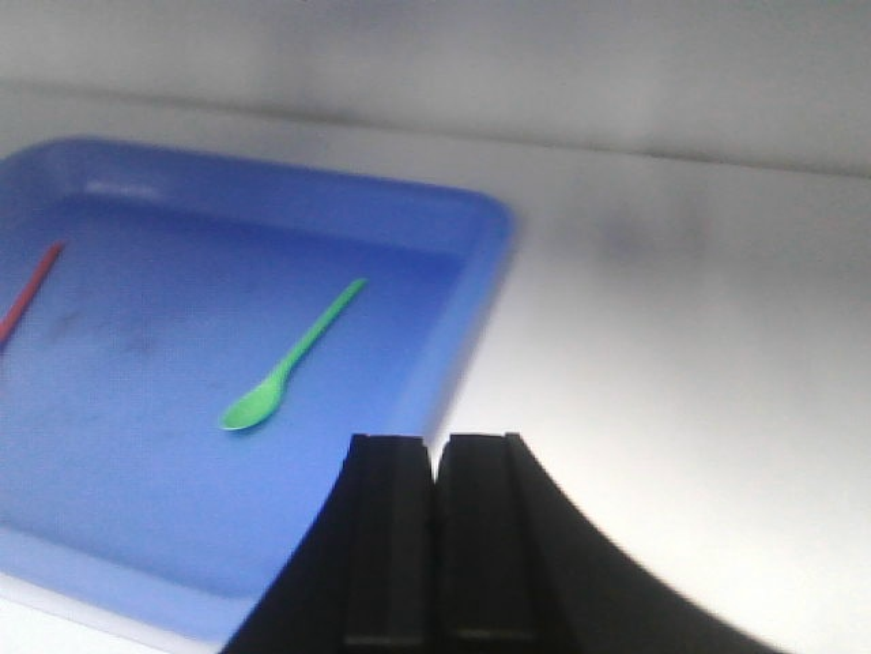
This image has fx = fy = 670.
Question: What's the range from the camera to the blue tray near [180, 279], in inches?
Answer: 14.7

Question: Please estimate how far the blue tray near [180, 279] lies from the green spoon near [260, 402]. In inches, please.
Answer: 4.6

